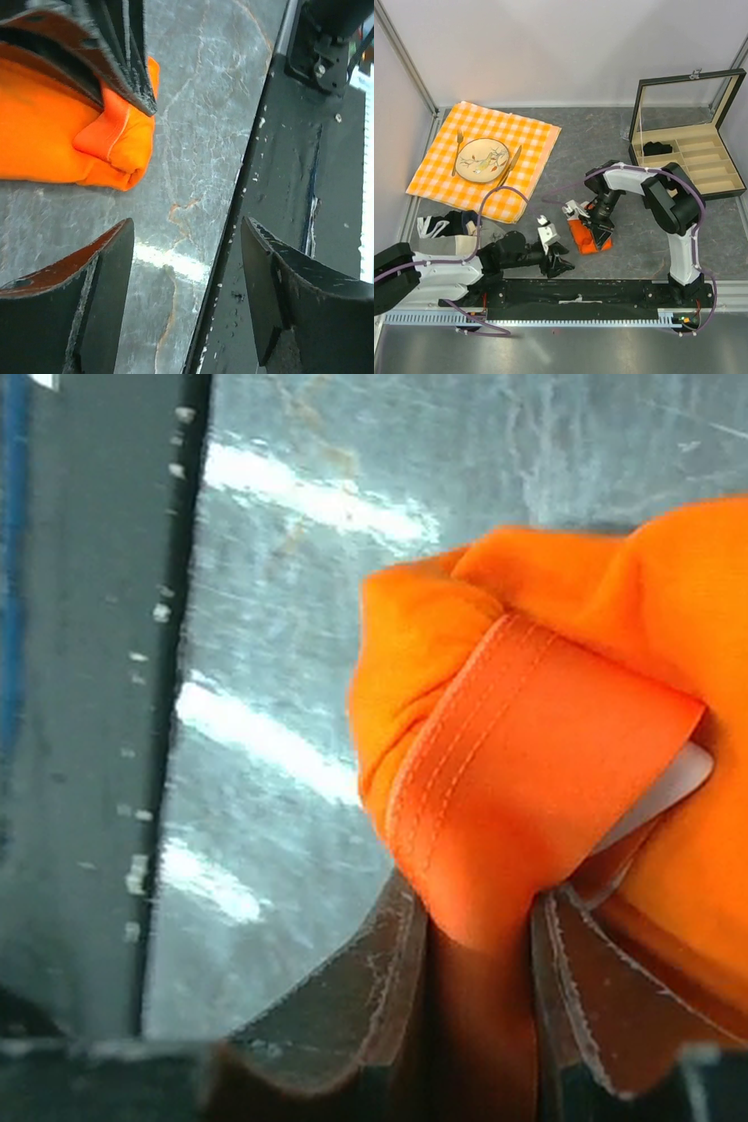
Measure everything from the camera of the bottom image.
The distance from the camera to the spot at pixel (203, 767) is 21.4 cm.
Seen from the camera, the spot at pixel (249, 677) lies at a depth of 19.7 cm.
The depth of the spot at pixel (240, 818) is 20.9 cm.
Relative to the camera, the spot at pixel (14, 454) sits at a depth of 23.3 cm.
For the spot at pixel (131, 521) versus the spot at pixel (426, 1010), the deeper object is the spot at pixel (131, 521).
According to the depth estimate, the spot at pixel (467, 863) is 11.2 cm from the camera.
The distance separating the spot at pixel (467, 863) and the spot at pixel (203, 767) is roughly 11.5 cm.
